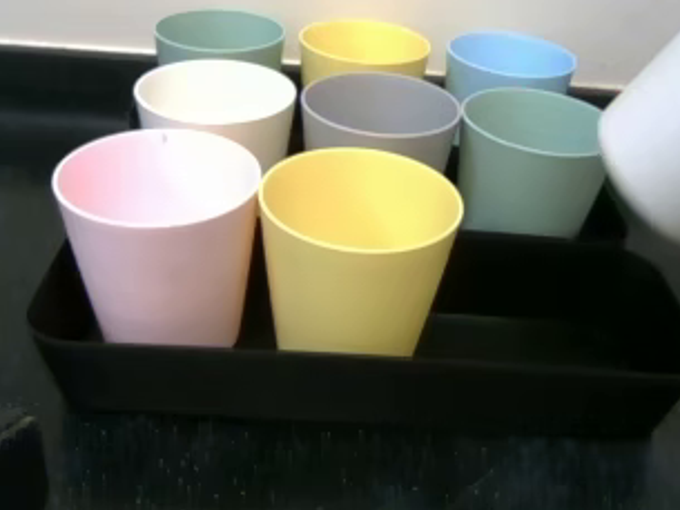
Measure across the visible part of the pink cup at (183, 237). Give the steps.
Actual size ≈ 6.6 cm
Opposite edges: (65, 233), (252, 240)
Size in pixels = √((252 - 65)² + (240 - 233)²) = 187 px
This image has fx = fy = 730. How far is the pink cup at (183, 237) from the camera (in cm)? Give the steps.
Depth = focal length · actual size / size in pixels = 730 · 6.6 / 187 = 25.8 cm
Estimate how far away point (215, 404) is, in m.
0.277
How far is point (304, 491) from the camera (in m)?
0.261
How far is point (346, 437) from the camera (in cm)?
28.4
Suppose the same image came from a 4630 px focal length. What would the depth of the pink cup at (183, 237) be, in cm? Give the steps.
Depth = focal length · actual size / size in pixels = 4630 · 6.6 / 187 = 163.4 cm
